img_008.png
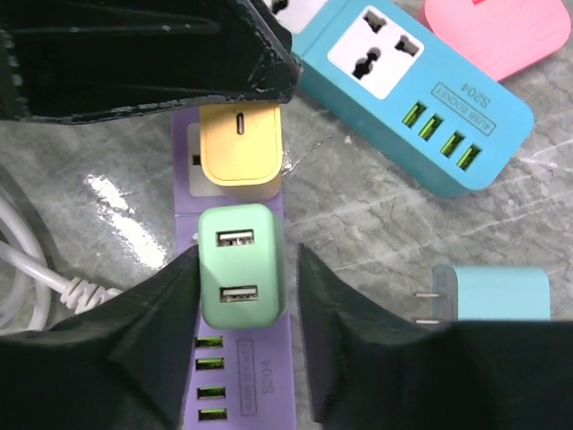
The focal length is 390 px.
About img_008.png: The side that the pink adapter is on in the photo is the right.
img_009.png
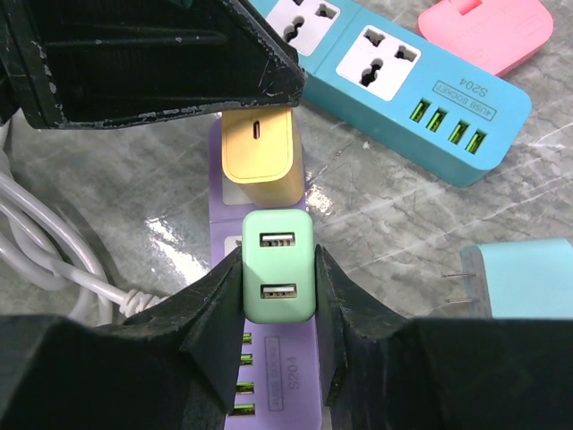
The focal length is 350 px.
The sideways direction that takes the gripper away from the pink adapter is left.
